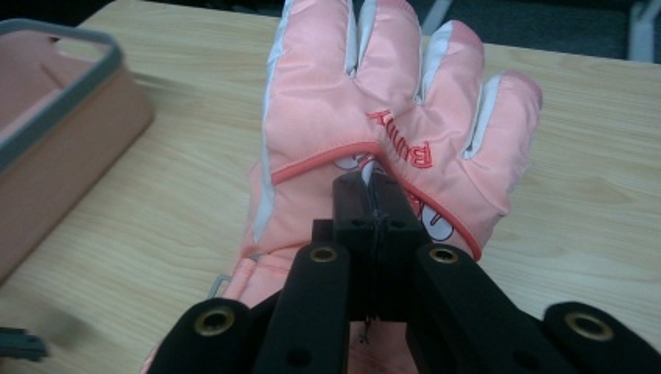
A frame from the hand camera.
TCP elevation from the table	0.157 meters
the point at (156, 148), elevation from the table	0.000 meters
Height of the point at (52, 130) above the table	0.073 meters
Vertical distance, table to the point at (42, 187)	0.040 meters
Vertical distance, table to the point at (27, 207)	0.037 meters
